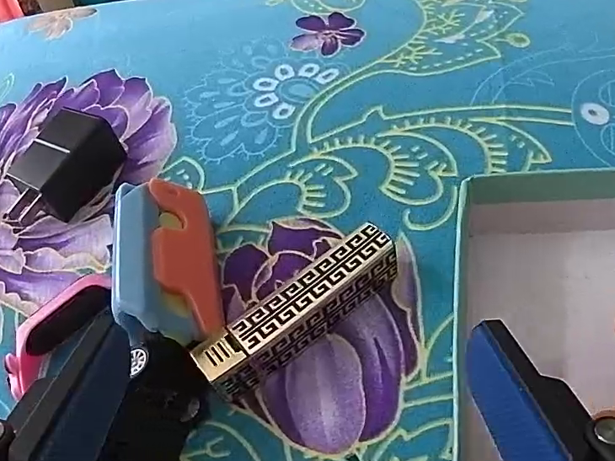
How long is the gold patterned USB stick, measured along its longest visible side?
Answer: 7.7 cm
